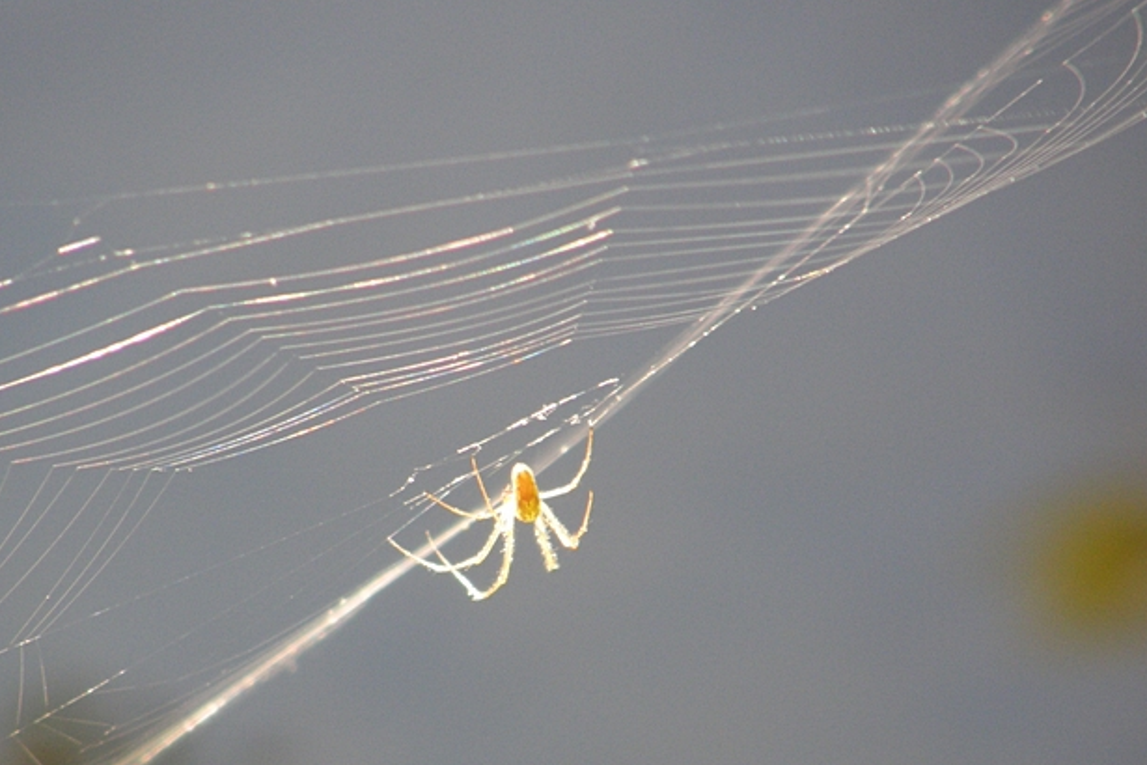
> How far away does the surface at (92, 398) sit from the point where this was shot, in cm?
~13.7 centimeters
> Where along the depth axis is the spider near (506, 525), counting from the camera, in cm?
~15.9 centimeters
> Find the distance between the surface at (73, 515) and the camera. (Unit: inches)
~5.5 inches
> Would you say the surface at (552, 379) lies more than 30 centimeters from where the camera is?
No
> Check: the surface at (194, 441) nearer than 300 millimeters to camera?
Yes
